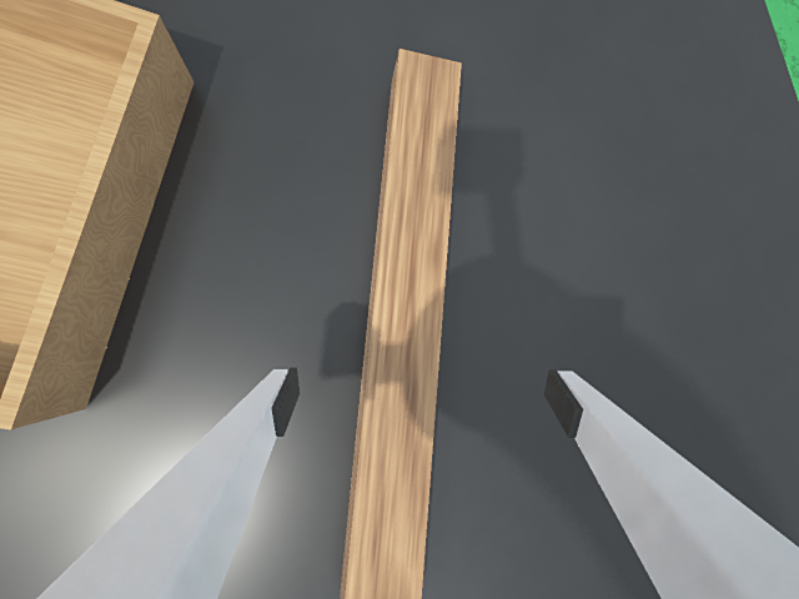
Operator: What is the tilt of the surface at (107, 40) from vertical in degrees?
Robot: 0 degrees
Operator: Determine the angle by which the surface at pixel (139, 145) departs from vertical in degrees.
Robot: 0 degrees
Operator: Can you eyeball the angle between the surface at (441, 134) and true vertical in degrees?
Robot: 90 degrees
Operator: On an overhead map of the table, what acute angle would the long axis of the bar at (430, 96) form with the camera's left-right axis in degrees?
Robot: 85 degrees
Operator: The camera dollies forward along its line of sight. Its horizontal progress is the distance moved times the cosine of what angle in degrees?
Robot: 78 degrees
